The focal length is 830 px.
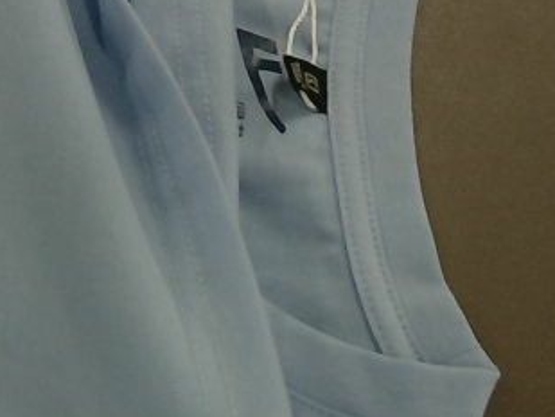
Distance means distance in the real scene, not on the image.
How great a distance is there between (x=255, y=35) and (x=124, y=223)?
0.244ft

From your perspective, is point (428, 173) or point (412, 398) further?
point (428, 173)

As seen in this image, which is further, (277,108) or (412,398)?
(277,108)

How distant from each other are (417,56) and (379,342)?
0.090 meters

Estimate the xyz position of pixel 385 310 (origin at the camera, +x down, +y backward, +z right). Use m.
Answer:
(0.026, -0.218, 0.028)

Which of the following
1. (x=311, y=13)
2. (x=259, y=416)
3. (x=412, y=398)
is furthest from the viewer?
(x=311, y=13)

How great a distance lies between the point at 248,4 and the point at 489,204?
0.092 meters

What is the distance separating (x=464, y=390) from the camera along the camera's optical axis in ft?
0.689

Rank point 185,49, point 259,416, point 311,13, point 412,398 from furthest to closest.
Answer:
point 311,13 > point 185,49 > point 412,398 > point 259,416

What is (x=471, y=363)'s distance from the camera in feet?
0.703

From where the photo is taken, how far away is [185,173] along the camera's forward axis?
0.215m

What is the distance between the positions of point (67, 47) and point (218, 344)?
0.093 m

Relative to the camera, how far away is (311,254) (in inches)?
8.70

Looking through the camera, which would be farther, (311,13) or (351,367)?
(311,13)

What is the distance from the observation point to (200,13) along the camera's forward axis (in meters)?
0.235

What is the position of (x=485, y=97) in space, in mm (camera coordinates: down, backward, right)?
(-33, -248, 62)

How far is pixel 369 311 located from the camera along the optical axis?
0.712ft

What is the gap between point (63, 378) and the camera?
0.197 m

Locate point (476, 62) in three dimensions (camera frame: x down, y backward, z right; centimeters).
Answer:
(-4.4, -25.3, 6.0)

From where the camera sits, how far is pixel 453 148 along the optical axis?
240 mm

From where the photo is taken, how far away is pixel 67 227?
20.6 cm

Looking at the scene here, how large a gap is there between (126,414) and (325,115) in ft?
0.326

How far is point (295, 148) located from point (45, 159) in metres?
0.068
